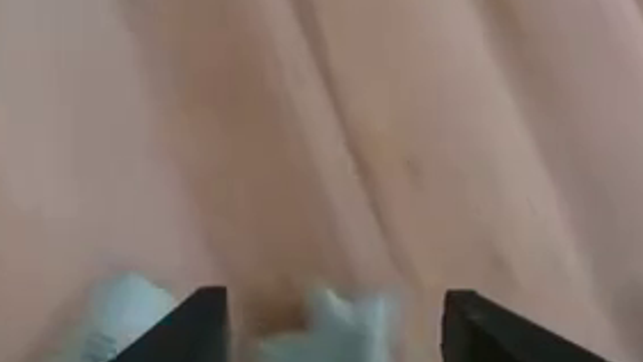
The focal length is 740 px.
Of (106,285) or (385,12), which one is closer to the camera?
(106,285)

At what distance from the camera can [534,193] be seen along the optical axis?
0.19 meters

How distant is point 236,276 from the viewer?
18.3cm

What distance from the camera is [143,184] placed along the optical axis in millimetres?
185

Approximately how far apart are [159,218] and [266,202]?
1.08 inches

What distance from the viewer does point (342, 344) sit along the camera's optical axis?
0.18 m

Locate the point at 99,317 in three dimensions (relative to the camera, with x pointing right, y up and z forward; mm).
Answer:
(-54, -33, 176)

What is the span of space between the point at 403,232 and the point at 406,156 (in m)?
0.02

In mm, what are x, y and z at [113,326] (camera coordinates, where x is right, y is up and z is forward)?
(-51, -35, 175)

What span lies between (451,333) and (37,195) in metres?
0.12

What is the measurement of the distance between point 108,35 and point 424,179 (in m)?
0.09

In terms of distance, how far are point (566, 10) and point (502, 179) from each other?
1.98 inches

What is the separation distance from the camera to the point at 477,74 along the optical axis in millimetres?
198

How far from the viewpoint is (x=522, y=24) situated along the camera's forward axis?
202mm

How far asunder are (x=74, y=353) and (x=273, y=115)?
0.08 metres

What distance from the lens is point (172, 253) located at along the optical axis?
0.18 meters

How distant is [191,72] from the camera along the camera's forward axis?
0.19 metres

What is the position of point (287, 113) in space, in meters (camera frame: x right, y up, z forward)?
(-0.009, 0.017, 0.192)

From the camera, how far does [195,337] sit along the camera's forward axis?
8.6 centimetres
